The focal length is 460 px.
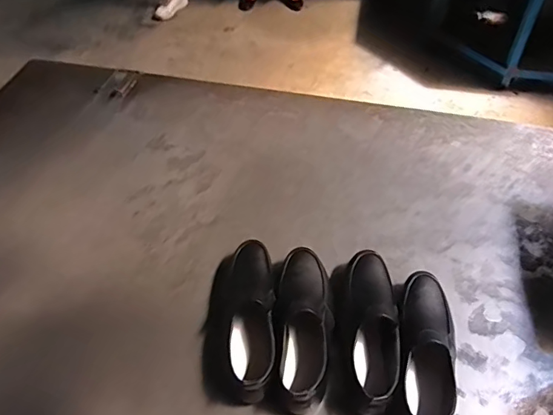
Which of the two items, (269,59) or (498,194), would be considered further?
(269,59)

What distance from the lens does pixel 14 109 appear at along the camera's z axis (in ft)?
4.065

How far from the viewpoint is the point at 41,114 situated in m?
1.217

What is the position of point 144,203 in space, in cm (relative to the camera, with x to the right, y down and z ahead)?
(-27.5, -0.6, 98.8)

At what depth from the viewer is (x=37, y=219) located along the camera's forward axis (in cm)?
97.0

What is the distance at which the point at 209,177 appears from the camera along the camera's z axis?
104.6cm

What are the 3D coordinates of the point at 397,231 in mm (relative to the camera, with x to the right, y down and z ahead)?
(246, 49, 929)

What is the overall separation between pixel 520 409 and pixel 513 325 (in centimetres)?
15.4

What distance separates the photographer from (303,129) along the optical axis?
1.142 m

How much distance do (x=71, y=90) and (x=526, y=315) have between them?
1.200 m

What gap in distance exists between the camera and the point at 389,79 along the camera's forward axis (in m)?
2.552

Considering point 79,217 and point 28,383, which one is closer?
point 28,383

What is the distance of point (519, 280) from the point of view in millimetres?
849

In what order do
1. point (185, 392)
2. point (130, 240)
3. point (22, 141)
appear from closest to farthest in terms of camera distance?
point (185, 392)
point (130, 240)
point (22, 141)

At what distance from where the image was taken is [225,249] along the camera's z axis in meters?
0.902

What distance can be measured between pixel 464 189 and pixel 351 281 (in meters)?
0.399

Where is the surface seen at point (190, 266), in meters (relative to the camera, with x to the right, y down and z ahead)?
(-0.163, 0.115, 0.882)

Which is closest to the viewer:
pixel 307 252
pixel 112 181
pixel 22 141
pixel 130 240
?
pixel 307 252

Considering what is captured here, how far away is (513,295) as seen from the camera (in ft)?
2.705

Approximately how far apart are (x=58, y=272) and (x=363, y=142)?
0.710 m

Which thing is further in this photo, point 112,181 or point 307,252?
point 112,181

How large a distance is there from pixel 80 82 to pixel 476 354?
1163 millimetres

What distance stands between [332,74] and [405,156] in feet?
5.358
